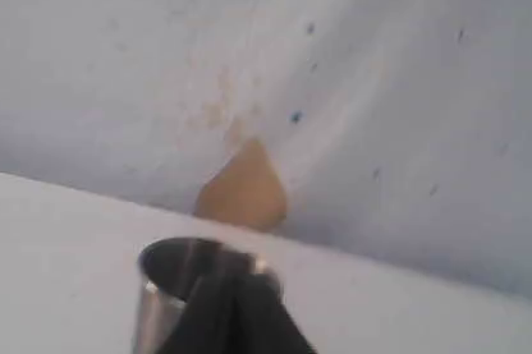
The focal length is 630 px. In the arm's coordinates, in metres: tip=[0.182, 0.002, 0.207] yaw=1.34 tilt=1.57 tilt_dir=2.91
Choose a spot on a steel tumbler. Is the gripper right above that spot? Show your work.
Steel tumbler: pixel (154, 316)
Spot straight below the gripper: below the picture
Offset right in the picture ≈ -0.005 m
Offset up in the picture ≈ 0.196 m
Picture right, in the arm's axes = (cos(yaw), sin(yaw)) = (cos(1.34), sin(1.34)) = (0.229, 0.973)
Picture up, in the arm's axes = (-sin(yaw), cos(yaw)) = (-0.973, 0.229)
Move = offset right * picture right + offset up * picture up = -0.005 * (0.229, 0.973) + 0.196 * (-0.973, 0.229) = (-0.192, 0.040) m
New position = tip + move = (0.182, 0.002) + (-0.192, 0.040) = (-0.010, 0.042) m
Distance to move = sqrt((-0.192)^2 + 0.040^2) = 0.196 m
Lined up (within 0.02 m)? 0.196 >= 0.02, so no
